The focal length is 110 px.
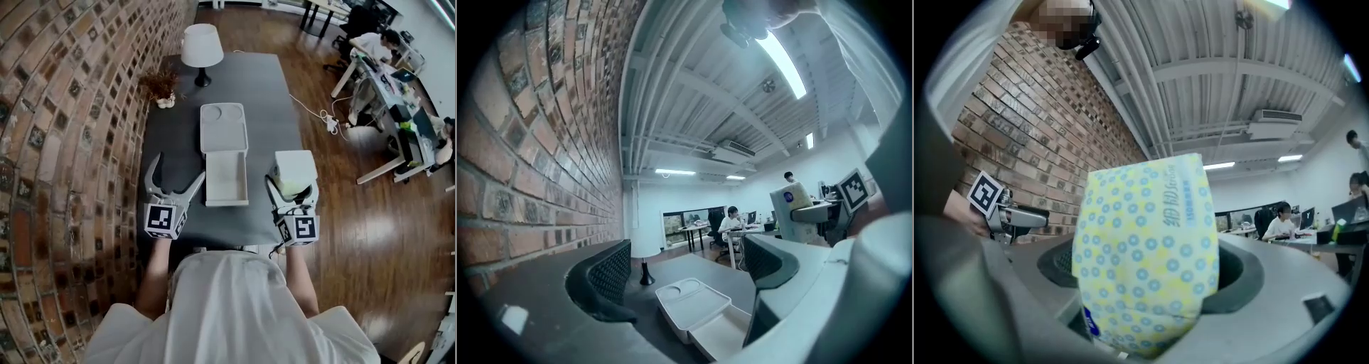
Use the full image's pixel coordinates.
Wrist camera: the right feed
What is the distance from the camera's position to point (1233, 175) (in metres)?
2.701

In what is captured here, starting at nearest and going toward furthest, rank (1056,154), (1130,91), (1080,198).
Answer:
(1056,154) → (1080,198) → (1130,91)

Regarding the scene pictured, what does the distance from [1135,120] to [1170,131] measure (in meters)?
0.757

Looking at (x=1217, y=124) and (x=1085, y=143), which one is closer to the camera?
(x=1085, y=143)

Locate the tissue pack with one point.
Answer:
(1145, 250)

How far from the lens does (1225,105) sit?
1.381 meters

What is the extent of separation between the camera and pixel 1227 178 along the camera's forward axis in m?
2.913

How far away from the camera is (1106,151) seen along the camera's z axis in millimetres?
934

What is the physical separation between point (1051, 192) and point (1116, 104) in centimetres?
124.9

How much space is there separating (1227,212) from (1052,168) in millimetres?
4220

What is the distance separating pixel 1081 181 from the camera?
0.653 metres

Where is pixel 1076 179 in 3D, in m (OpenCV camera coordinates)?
(-0.416, -0.004, 0.614)

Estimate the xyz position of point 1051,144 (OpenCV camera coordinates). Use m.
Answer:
(-0.493, -0.192, 0.458)

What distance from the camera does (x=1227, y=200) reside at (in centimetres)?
292.9

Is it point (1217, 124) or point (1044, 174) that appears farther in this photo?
point (1217, 124)

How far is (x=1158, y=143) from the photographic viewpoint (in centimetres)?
196.2

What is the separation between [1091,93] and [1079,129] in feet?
1.458

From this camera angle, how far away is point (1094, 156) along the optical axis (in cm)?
78.7
